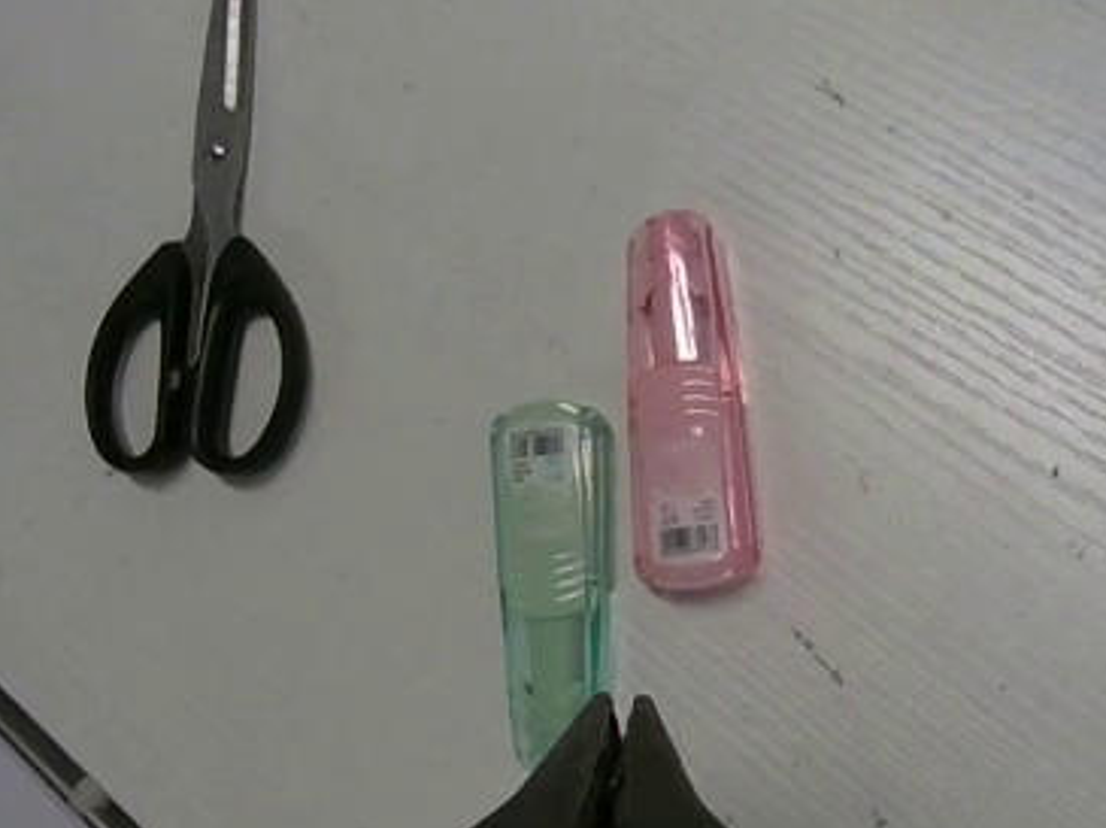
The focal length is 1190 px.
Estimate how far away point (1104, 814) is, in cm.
23.9
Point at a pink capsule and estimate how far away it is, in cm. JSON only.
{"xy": [692, 514], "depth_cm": 25.5}
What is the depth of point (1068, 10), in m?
0.25
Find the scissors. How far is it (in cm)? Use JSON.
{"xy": [207, 283], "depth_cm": 30.7}
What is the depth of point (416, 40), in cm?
29.8
